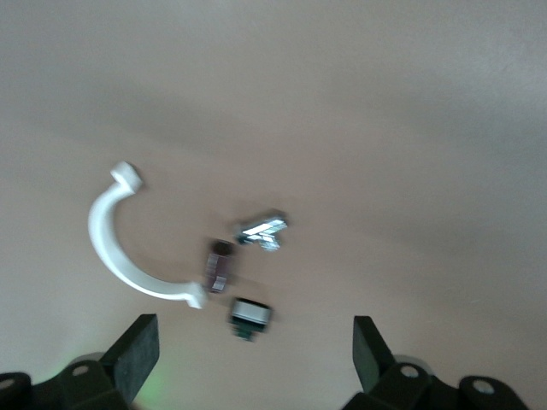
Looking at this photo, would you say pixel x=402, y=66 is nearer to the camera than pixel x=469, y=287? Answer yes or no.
yes
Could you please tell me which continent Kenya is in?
Kenya is in Africa.
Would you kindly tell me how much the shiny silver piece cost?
I can't tell from the photo.
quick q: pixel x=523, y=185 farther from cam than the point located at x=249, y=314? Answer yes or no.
no
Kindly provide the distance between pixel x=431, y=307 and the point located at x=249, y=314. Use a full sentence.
Pixel x=431, y=307 and the point located at x=249, y=314 sit about 22.6 centimetres from each other.
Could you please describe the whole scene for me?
A white curved piece lies on a plain, pale surface beside three small parts: a shiny silver one, a dark cylindrical one, and a dark one with a grey top. Two black gripper fingers reach in from the bottom corners.
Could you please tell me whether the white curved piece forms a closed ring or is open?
It's open on one side.
